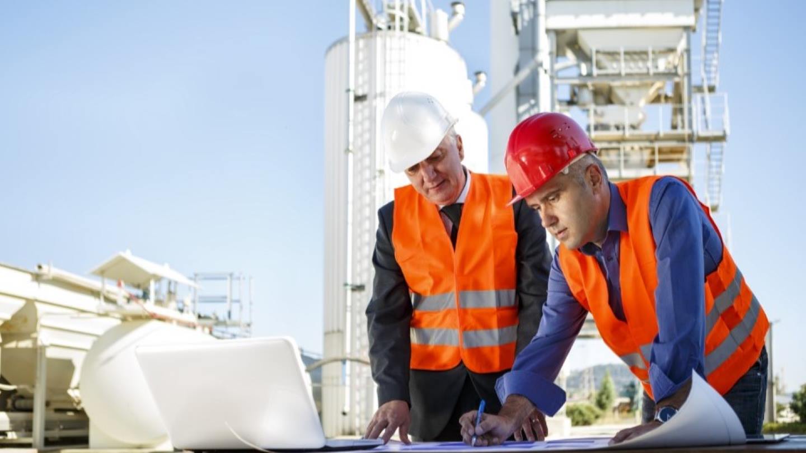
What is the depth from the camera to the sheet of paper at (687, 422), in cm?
183.2
